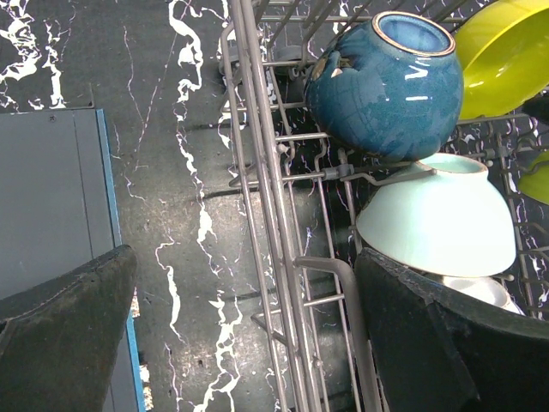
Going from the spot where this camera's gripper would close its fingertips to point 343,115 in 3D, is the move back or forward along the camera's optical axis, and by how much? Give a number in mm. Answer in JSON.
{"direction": "forward", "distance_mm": 122}

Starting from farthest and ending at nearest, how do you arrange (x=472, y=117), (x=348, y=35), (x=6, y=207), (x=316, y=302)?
(x=472, y=117) → (x=316, y=302) → (x=348, y=35) → (x=6, y=207)

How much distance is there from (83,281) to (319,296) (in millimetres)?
282

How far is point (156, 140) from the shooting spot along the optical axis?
0.319 meters

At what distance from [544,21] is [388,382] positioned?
0.335m

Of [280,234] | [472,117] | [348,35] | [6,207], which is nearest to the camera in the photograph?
[280,234]

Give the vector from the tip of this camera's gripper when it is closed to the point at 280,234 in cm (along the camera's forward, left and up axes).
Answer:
(4.2, -1.5, 0.4)

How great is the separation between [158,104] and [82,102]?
0.204ft

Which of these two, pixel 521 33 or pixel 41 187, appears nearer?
pixel 41 187

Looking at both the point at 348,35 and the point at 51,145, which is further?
the point at 348,35

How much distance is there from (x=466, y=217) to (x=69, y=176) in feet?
0.919

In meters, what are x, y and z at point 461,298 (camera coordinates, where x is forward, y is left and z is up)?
(0.097, -0.047, -0.023)

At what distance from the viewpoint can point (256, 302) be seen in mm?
334

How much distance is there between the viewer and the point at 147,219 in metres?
0.310

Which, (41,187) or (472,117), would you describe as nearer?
(41,187)

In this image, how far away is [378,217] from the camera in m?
0.292

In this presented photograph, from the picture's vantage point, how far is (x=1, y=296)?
0.231 meters

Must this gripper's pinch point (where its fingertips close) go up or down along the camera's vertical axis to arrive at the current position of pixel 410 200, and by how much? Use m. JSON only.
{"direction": "up", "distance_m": 0.023}

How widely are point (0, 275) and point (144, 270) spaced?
103mm

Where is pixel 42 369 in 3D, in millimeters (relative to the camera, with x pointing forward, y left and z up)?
(78, 51, -36)

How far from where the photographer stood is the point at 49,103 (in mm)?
292

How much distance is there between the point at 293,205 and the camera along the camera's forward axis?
1.160 ft

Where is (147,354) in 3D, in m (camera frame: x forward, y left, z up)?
(0.298, 0.105, -0.123)

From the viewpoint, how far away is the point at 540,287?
1.488 feet

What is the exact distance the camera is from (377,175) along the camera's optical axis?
13.81 inches

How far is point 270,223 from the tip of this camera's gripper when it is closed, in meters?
0.048

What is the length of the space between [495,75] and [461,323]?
0.347m
